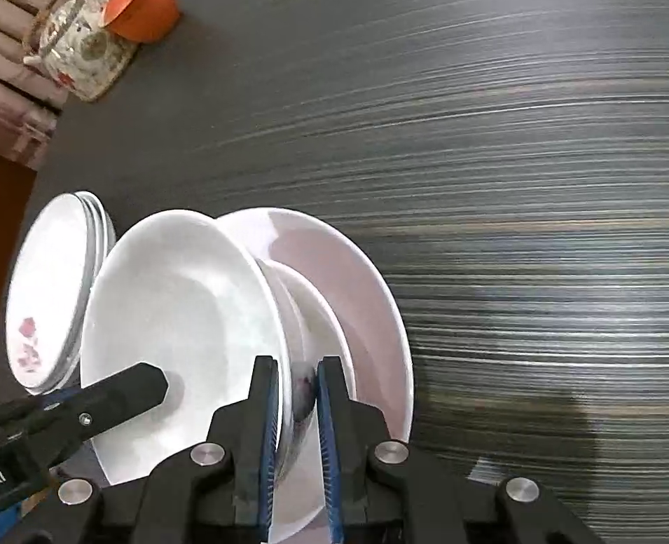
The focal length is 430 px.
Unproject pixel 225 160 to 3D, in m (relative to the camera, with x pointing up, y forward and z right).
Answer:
(0.078, 0.288, -0.076)

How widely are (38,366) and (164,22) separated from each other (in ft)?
1.228

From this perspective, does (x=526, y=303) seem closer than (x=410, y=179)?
Yes

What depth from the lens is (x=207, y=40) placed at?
356mm

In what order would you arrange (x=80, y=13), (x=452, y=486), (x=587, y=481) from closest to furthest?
1. (x=452, y=486)
2. (x=587, y=481)
3. (x=80, y=13)

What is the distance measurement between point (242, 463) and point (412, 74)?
0.224m

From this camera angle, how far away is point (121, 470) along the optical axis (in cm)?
15.0

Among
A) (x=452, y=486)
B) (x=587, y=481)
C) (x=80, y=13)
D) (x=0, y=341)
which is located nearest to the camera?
(x=452, y=486)

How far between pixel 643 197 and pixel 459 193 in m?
0.089

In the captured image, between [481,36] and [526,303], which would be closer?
[526,303]

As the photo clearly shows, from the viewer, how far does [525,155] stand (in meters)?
0.185

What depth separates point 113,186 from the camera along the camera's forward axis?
361 millimetres

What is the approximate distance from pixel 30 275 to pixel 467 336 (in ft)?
1.268

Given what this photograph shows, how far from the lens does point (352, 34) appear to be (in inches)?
10.33

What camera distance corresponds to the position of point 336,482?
7.4 centimetres

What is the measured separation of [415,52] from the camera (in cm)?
23.2

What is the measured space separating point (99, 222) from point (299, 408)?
251mm

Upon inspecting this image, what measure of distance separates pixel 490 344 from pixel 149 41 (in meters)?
0.460

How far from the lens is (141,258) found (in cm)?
14.6

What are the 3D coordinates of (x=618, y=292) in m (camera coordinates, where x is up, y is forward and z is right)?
(-0.009, 0.150, 0.117)

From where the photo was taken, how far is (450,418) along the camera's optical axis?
0.171 metres

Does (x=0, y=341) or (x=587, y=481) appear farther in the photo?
(x=0, y=341)

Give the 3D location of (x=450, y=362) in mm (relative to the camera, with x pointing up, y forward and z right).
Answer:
(-39, 179, 50)
